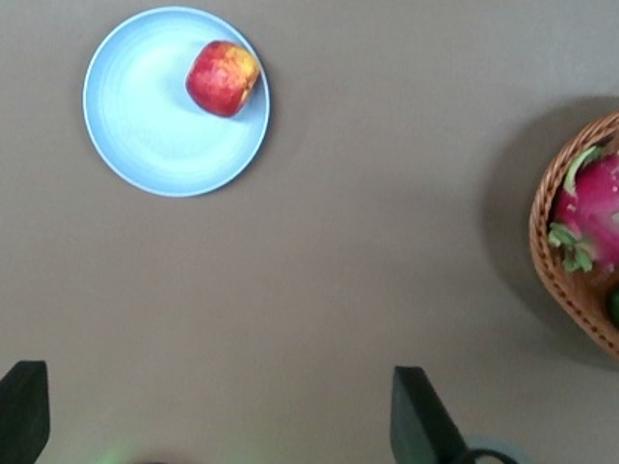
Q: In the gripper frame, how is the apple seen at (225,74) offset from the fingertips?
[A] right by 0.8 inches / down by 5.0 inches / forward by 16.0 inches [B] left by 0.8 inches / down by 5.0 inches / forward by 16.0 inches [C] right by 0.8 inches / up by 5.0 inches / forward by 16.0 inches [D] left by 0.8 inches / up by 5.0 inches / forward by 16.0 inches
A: D
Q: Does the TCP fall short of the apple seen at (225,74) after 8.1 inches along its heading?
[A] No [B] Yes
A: B
